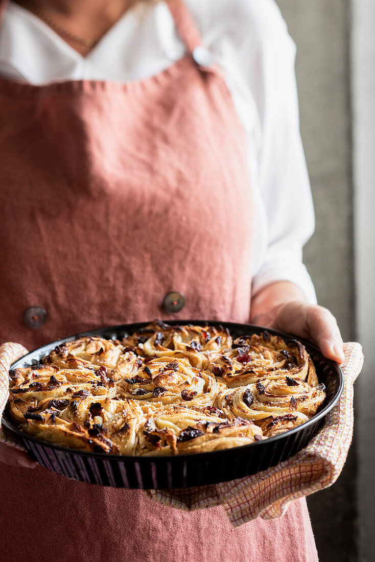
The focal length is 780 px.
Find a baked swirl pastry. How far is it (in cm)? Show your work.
Location: (166, 391)
Opposite edges: (8, 402), (323, 386)
Apparent size = sqrt((323 - 8)^2 + (402 - 386)^2) = 315 px
Real size: about 26.0 cm
Depth = focal length * real size / apparent size = 780 * 26.0 / 315 = 64.4 cm
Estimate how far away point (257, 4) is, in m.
0.85
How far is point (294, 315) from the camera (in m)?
0.74
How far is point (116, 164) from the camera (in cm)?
77.0
